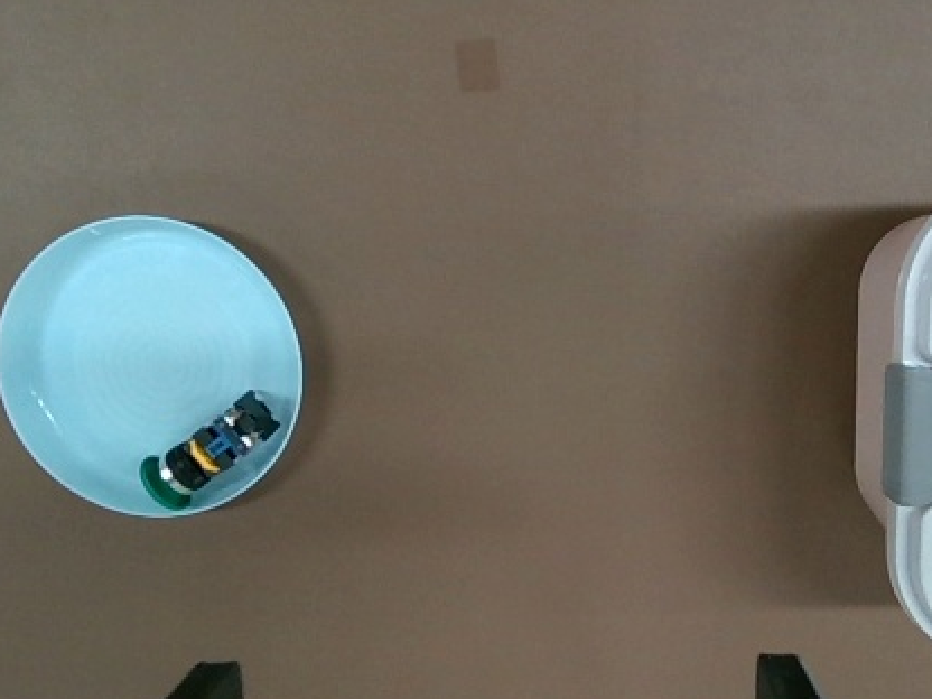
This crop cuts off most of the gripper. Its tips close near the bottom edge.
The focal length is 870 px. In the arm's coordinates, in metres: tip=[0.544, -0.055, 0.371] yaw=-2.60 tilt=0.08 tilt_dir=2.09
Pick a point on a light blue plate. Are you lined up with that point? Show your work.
Light blue plate: pixel (137, 325)
Where the gripper would land: (544, 346)
Gap right in the image: about -0.249 m
Gap up in the image: about 0.019 m
Image right, in the arm's axes = (cos(yaw), sin(yaw)) = (cos(-2.60), sin(-2.60)) = (-0.857, -0.516)
Image up, in the arm's axes = (-sin(yaw), cos(yaw)) = (0.516, -0.857)
Move = gap right * image right + gap up * image up = -0.249 * (-0.857, -0.516) + 0.019 * (0.516, -0.857) = (0.223, 0.112) m
Goal = tip + move = (0.544, -0.055) + (0.223, 0.112) = (0.767, 0.057) m
Distance to move = sqrt(0.223^2 + 0.112^2) = 0.250 m
Lined up (within 0.02 m)? 0.250 >= 0.02, so no
